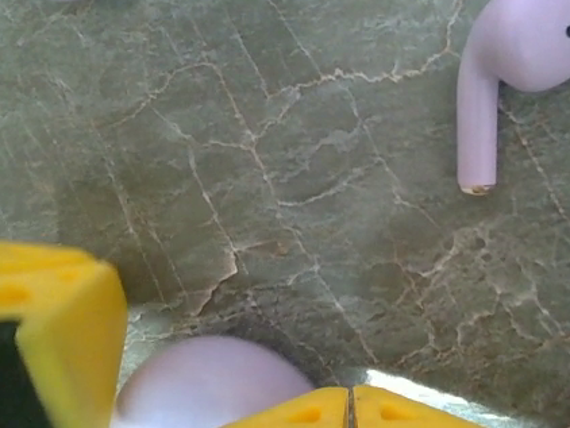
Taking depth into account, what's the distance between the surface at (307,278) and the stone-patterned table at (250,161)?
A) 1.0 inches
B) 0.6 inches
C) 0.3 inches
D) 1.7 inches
A

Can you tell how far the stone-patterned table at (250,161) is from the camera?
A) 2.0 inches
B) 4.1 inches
B

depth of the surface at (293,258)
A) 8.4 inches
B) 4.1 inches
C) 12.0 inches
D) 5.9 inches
B

